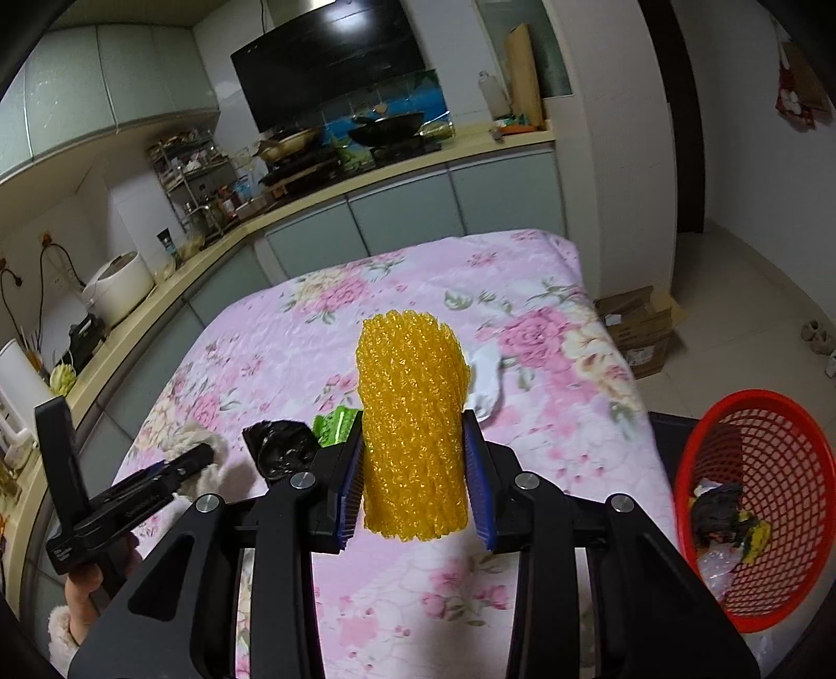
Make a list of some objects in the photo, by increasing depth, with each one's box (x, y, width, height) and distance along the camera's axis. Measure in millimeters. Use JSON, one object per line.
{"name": "black plastic bag", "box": [242, 420, 79, 65], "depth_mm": 189}
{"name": "green plastic wrapper", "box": [311, 405, 48, 42], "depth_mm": 237}
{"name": "cardboard box", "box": [595, 286, 89, 93], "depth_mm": 796}
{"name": "black wok", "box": [348, 112, 76, 35], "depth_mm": 994}

